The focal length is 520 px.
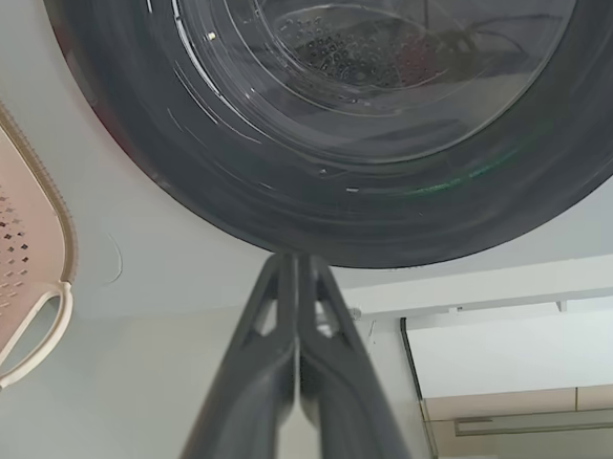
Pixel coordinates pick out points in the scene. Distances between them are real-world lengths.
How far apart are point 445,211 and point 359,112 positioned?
11.1cm

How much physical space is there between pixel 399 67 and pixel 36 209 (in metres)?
0.336

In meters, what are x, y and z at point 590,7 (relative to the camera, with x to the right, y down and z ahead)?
(0.198, -0.154, 0.345)

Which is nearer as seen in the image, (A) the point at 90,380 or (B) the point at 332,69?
(B) the point at 332,69

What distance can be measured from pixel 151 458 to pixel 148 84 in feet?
2.012

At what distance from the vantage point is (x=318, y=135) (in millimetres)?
448

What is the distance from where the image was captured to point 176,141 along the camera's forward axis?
0.410m

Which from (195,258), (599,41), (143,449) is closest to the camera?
(599,41)

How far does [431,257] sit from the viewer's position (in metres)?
0.431

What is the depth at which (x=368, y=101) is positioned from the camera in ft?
1.439

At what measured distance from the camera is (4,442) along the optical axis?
1.750 feet

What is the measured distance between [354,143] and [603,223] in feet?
0.752

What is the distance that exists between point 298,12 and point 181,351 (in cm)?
67.8

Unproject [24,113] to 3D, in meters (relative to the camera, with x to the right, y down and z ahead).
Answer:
(-0.250, -0.102, 0.448)

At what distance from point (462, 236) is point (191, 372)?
2.202 feet

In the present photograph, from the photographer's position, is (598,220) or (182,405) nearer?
(598,220)

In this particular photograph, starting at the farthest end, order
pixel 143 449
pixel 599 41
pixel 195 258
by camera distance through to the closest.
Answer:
pixel 143 449 > pixel 195 258 > pixel 599 41

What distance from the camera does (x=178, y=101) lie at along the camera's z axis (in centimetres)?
39.9

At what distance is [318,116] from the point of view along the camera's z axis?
0.445 meters

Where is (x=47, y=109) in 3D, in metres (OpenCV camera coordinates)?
(-0.227, -0.104, 0.442)

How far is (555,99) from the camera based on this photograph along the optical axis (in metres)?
0.379

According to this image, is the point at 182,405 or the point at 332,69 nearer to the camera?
the point at 332,69

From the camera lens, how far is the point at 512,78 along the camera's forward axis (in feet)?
1.302
